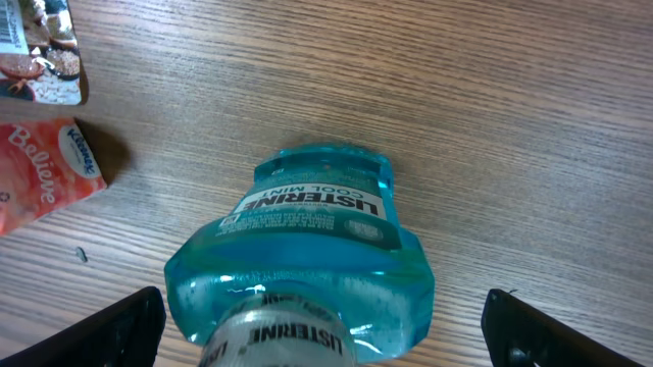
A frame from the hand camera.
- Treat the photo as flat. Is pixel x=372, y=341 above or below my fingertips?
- Below
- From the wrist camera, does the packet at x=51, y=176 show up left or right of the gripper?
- Left
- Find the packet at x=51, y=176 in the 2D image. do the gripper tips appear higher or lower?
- Lower
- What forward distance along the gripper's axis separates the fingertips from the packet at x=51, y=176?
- About 0.096m
